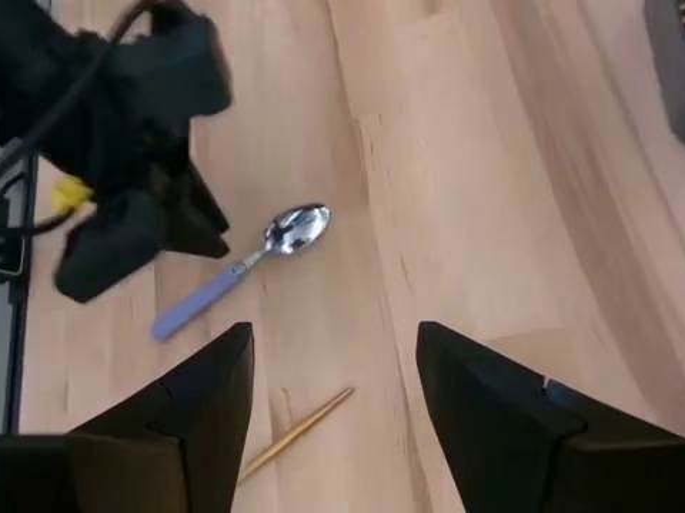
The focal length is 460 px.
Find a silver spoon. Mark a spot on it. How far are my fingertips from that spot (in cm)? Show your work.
Where the fingertips would meet: at (343, 338), depth ≈ 10.9 cm
Silver spoon: at (297, 227), depth ≈ 34.1 cm
Forward = object depth - fingertip depth = 34.1 - 10.9 = 23.2 cm
Right of the fingertips ≈ -1.1 cm
Down from the fingertips ≈ -4.2 cm
Distance = √(forward² + right² + down²) = √(23.2² + (-1.1)² + (-4.2)²) = 23.6 cm
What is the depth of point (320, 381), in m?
0.30
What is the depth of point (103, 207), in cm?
20.8
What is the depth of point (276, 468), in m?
0.30
